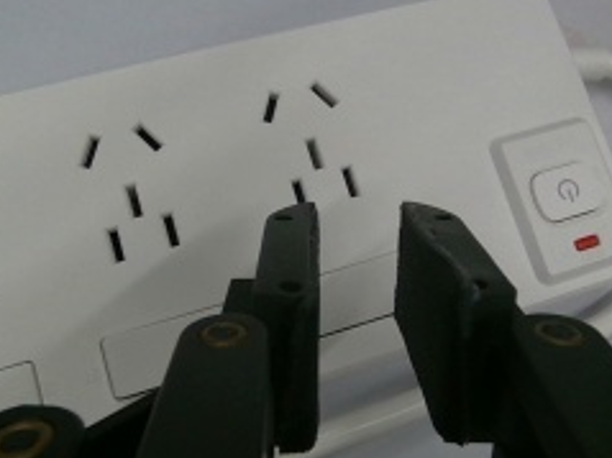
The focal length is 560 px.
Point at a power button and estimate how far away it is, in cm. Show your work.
Position in the image: (567, 188)
Opposite edges: (561, 168), (575, 215)
Span in the image = sqrt((575 - 561)**2 + (215 - 168)**2) = 49 px
Real span ~ 1.2 cm
Distance = focal length * real span / span in the image = 560 * 1.2 / 49 = 13.7 cm
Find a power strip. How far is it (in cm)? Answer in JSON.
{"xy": [19, 229], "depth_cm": 12.5}
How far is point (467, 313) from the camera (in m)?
0.078
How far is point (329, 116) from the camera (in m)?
0.138
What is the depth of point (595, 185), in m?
0.139
